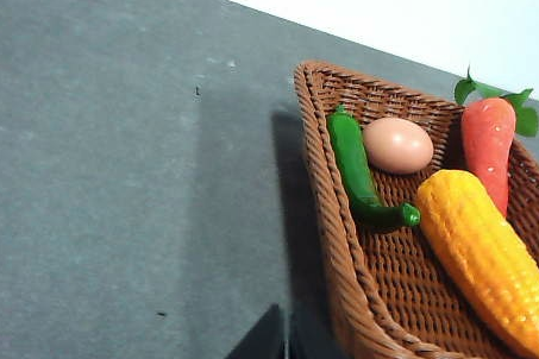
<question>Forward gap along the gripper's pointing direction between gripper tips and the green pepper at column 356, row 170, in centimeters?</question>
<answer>25 cm forward.</answer>
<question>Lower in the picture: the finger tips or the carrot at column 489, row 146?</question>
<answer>The finger tips are lower in the picture.</answer>
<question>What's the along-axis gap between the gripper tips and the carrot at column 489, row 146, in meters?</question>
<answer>The carrot at column 489, row 146: 0.30 m.</answer>
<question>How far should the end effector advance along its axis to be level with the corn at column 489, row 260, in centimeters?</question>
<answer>Around 18 cm forward.</answer>
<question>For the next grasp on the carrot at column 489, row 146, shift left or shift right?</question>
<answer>Right, judging by the image.</answer>
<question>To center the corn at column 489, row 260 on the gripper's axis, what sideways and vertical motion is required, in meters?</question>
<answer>Shift 0.12 m right and 0.08 m down.</answer>
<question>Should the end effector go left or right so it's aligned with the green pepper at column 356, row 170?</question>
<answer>I'd say right.</answer>
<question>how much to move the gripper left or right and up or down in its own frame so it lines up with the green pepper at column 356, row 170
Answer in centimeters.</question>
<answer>Move 5 cm right and 5 cm down.</answer>
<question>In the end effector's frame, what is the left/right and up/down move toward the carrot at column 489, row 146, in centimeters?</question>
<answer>Shift 15 cm right and 5 cm down.</answer>
